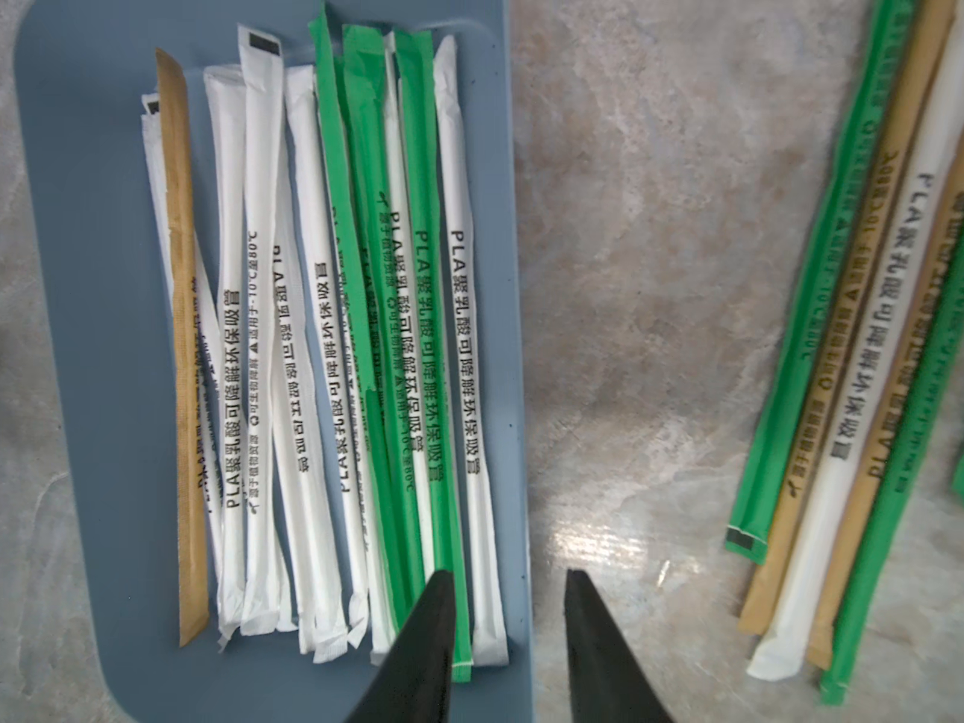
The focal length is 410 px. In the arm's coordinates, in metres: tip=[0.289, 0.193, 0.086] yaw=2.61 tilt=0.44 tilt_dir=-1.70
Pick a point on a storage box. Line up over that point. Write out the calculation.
Storage box: at (90, 189)
Spot straight below the gripper: (559, 483)
Error right in the image ≈ -0.191 m
Error up in the image ≈ 0.112 m
Image right, in the arm's axes = (cos(yaw), sin(yaw)) = (cos(2.61), sin(2.61)) = (-0.862, 0.507)
Image up, in the arm's axes = (-sin(yaw), cos(yaw)) = (-0.507, -0.862)
Move = error right × image right + error up × image up = -0.191 × (-0.862, 0.507) + 0.112 × (-0.507, -0.862) = (0.108, -0.193) m
Target = tip + move = (0.289, 0.193) + (0.108, -0.193) = (0.397, 0.000) m
Distance to move = √(0.108² + (-0.193)²) = 0.221 m
Lined up already (within 0.02 m)? 0.221 ≥ 0.02, so no
